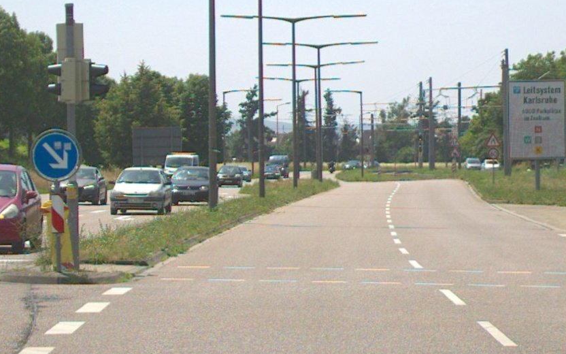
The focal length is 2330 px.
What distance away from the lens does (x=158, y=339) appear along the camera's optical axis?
65.8 feet

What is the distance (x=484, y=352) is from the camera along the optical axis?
1903 centimetres

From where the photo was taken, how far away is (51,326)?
2162 centimetres

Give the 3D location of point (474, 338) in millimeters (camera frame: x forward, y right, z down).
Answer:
(20181, 1662, 1391)

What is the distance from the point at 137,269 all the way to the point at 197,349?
11747 mm

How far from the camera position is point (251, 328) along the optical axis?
846 inches

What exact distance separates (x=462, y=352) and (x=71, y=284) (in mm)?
10727

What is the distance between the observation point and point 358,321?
880 inches

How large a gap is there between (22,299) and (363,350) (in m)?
7.61

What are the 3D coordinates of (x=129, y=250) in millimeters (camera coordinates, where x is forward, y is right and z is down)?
(35495, -2329, 1115)

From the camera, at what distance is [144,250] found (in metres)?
35.6

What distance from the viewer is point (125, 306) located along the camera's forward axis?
2457cm

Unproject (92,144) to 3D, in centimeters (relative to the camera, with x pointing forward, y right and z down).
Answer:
(3046, -248, -42)

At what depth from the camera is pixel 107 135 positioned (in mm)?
30451

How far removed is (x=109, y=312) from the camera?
2367 centimetres

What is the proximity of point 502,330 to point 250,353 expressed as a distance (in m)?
3.20
